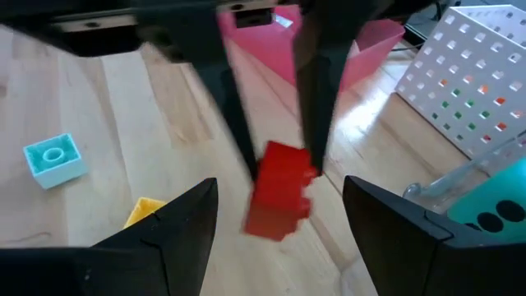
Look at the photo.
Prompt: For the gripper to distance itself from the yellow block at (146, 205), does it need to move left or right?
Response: Right.

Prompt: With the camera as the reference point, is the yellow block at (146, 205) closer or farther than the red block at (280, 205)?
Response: Farther.

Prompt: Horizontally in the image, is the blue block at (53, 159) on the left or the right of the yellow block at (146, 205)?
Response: Left.

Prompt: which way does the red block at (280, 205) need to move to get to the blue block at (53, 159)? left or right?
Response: Left.

